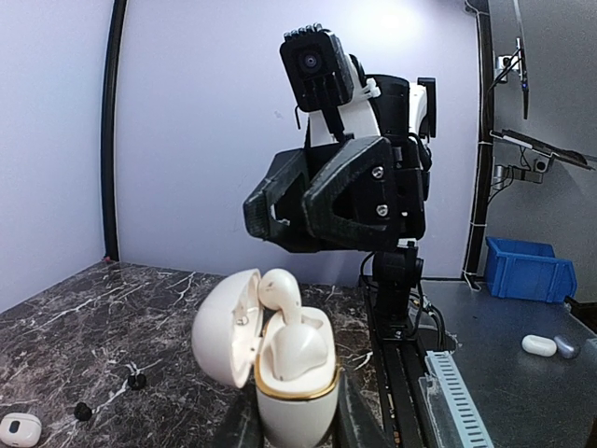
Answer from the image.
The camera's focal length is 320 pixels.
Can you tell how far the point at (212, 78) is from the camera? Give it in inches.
Around 29 in.
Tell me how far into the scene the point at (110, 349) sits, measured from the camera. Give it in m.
Around 0.42 m.
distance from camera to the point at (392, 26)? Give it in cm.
Around 65 cm.
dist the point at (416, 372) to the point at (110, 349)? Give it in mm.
Around 463 mm.
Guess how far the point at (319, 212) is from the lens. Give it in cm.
Around 13 cm.
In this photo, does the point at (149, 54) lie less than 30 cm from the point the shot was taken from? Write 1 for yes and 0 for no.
0
